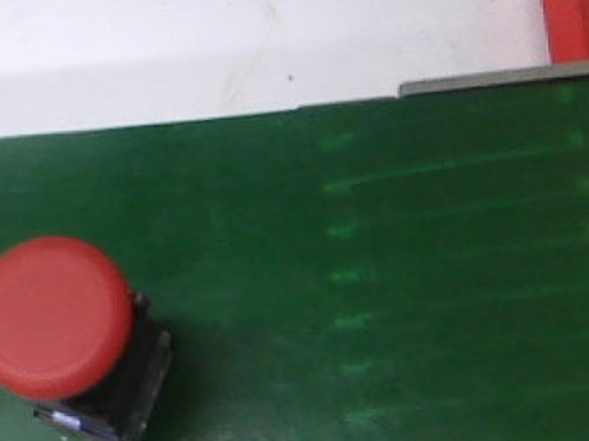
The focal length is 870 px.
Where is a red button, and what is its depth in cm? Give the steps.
Position in the image: (53, 300)
Edge pixels: (50, 237), (50, 399)
Apparent size = 399 − 237 = 162 px
True size ≈ 3.8 cm
Distance = focal length × true size / apparent size = 870 × 3.8 / 162 = 20.4 cm
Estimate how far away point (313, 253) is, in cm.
27.0
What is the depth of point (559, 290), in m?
0.257
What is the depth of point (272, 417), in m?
0.257
